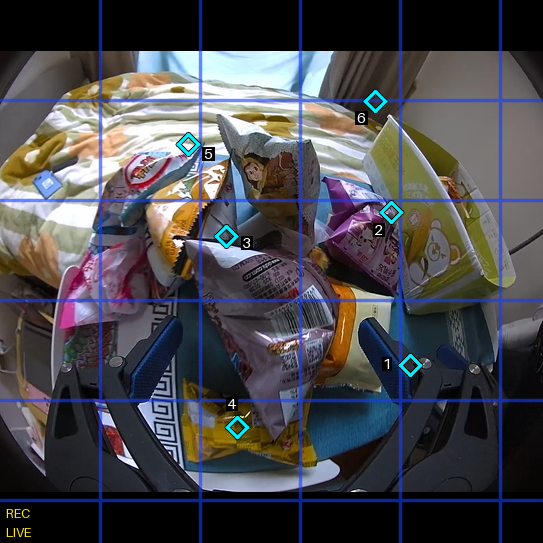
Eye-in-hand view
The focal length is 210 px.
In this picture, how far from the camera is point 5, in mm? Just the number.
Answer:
564
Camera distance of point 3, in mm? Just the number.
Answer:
151
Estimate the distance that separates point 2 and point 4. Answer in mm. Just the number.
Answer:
255
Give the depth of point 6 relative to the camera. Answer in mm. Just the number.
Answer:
970
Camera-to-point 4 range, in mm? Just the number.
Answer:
117
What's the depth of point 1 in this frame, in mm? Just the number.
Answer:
64
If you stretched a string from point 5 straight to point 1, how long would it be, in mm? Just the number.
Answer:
729
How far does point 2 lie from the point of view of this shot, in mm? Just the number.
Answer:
205
